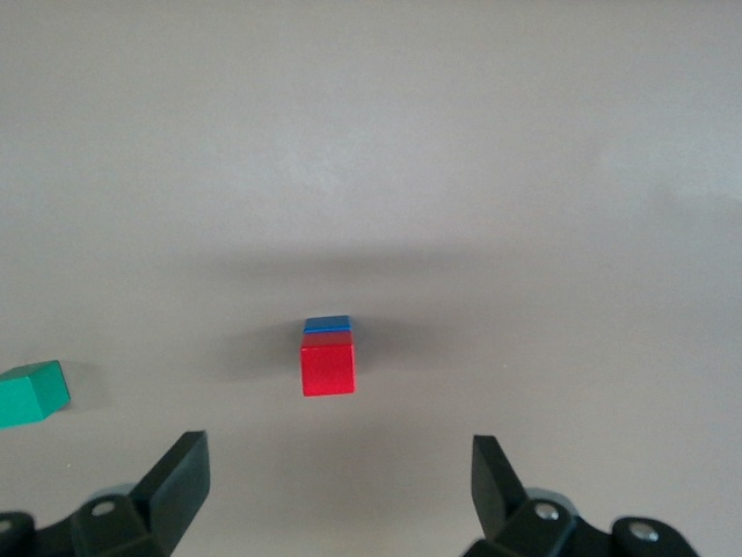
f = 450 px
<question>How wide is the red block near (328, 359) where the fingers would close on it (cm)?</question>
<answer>4.8</answer>
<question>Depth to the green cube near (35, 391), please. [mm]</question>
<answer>449</answer>
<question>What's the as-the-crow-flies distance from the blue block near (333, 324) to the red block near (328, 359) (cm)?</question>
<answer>6.9</answer>
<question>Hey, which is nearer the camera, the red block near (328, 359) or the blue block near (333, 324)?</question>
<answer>red block</answer>
